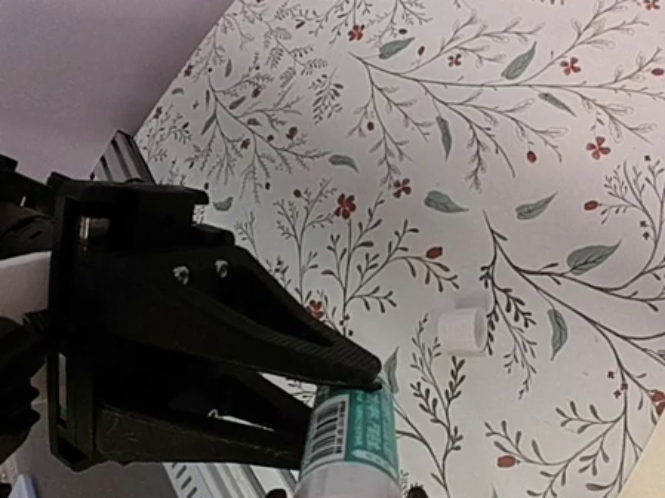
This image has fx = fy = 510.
**Which way does the small white cap seen at 461,331 travel if it's shoved outward, away from the photo's middle, left or right? Answer in JSON.**
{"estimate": "right"}

**Does the small white cap seen at 461,331 appear somewhere other than right of the photo's centre? Answer in JSON.**
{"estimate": "no"}

